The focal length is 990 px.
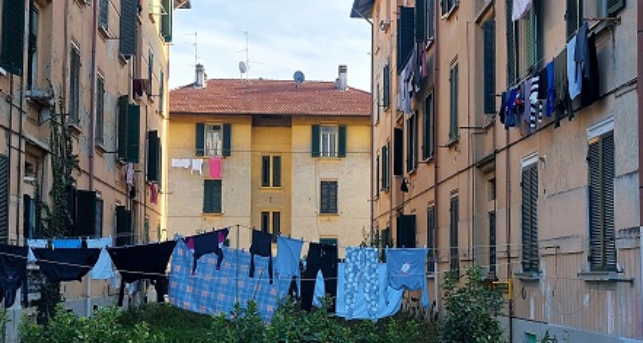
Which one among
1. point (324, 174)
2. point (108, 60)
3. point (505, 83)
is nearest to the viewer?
point (505, 83)

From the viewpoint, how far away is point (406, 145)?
28557mm

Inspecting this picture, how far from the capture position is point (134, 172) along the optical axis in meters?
30.5

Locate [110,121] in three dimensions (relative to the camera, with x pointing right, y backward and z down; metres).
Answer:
(-5.73, -26.56, -1.34)

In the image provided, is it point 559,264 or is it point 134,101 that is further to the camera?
point 134,101

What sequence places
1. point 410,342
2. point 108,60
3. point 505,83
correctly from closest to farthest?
point 410,342, point 505,83, point 108,60

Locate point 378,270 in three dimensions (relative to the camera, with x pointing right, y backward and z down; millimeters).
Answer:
(837, -14683, 1465)

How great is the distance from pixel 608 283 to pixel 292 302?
4075 millimetres

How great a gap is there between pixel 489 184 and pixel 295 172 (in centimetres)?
2952

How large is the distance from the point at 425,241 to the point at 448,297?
14.4m

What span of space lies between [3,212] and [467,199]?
9131mm

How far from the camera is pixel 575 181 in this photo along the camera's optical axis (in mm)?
13876

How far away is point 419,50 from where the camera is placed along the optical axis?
25.4m

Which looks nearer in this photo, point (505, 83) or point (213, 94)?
point (505, 83)

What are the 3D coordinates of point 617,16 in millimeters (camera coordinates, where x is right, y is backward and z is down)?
(3594, -12149, -1881)

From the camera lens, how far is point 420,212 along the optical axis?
26.5 metres

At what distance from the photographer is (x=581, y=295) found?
13501 millimetres

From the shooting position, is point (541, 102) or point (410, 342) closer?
point (410, 342)

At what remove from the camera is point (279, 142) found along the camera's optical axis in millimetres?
49531

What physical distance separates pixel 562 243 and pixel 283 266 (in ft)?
13.6

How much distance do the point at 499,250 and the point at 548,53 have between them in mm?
4476

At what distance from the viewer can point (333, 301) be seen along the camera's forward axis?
13424 mm

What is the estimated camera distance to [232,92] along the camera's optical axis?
5120cm
